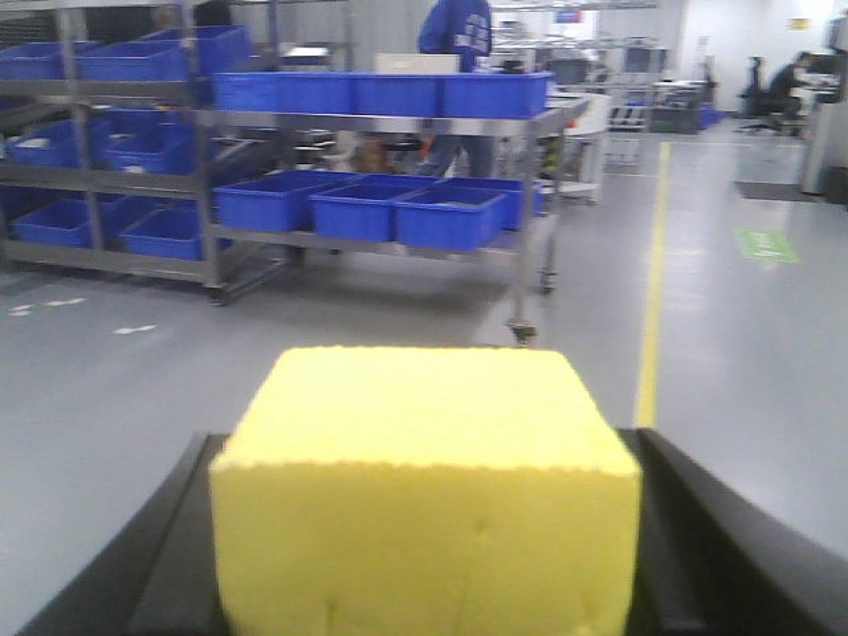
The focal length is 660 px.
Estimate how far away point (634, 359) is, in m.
2.426
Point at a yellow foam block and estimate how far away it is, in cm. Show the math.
Position in the image: (425, 490)
Opposite edges: (211, 490), (640, 490)
Apparent size = 640 - 211 = 429 px
Physical size ~ 5.0 cm
Depth = focal length * physical size / apparent size = 660 * 5.0 / 429 = 7.7 cm
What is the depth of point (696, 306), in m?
2.917
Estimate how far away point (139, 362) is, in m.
2.426
